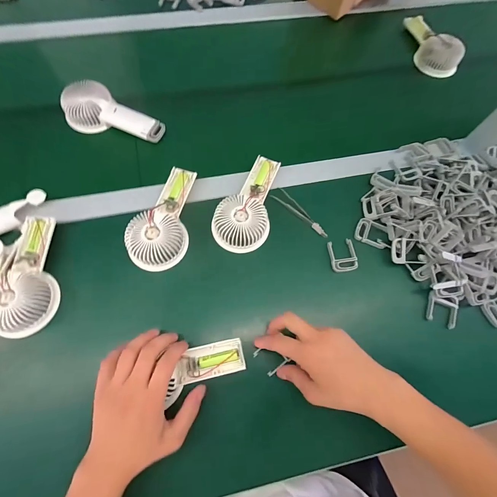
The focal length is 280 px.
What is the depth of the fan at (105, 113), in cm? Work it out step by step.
Edge pixels: (62, 110), (164, 124)
Physical size ≈ 17.7 cm
Apparent size = sqrt((164 - 62)^2 + (124 - 110)^2) = 103 px
Depth = focal length * physical size / apparent size = 280 * 17.7 / 103 = 48.1 cm
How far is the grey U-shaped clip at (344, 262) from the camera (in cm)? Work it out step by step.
Edge pixels: (346, 239), (353, 270)
Physical size ≈ 4.9 cm
Apparent size = sqrt((353 - 346)^2 + (270 - 239)^2) = 32 px
Depth = focal length * physical size / apparent size = 280 * 4.9 / 32 = 42.9 cm
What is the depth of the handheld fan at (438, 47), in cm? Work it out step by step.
Edge pixels: (402, 21), (463, 58)
Physical size ≈ 15.2 cm
Apparent size = sqrt((463 - 402)^2 + (58 - 21)^2) = 71 px
Depth = focal length * physical size / apparent size = 280 * 15.2 / 71 = 59.9 cm
